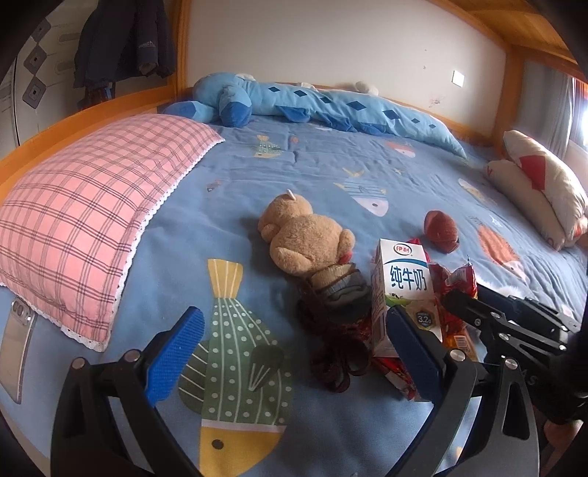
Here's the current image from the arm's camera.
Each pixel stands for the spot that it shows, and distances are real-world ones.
[request] How far is point (x=274, y=204) away from point (x=206, y=387)?
[reply] Around 218 millimeters.
[request] How far is point (x=317, y=337) away from point (x=298, y=203)?
[reply] Around 158 millimeters.
[request] How far is point (x=111, y=338) away from point (x=412, y=165)?
[reply] Around 844 millimeters.
[request] How far does the camera sit from point (x=279, y=178)?
[reply] Around 460 millimeters.
[request] Depth estimate for point (x=412, y=165), please.
[reply] Around 653 millimeters.
[request] From the camera's viewpoint, is point (x=206, y=387) closer in than point (x=317, y=337)? Return a boolean.
[reply] True
[request] How far is point (x=111, y=338) from where the picture was taken?
[reply] Around 153 millimeters.
[request] How far does point (x=274, y=204) lie from the point of view of this shot?
[reply] Around 279 millimeters.
